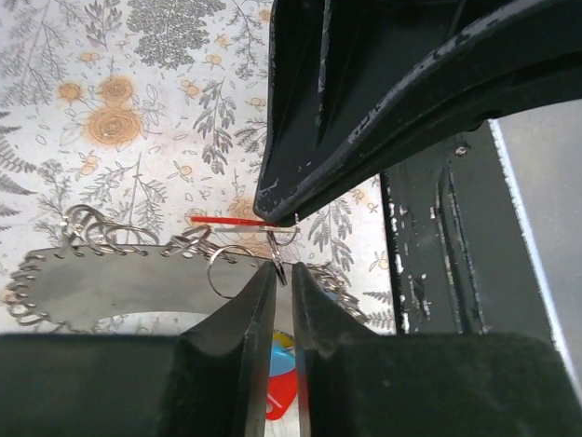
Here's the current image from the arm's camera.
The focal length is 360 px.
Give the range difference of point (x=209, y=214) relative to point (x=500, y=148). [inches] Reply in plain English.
Roughly -2.8in.
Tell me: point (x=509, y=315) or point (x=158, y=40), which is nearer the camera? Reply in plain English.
I'd say point (x=509, y=315).
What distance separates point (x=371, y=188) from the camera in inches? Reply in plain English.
Roughly 12.4in from the viewpoint.
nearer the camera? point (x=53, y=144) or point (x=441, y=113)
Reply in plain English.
Point (x=441, y=113), by the look of it.
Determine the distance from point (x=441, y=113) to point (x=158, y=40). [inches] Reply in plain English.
~13.7in
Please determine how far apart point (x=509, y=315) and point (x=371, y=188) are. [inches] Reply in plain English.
Best guess: 5.8in.
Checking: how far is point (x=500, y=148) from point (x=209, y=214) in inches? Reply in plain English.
It comes to 11.3in.
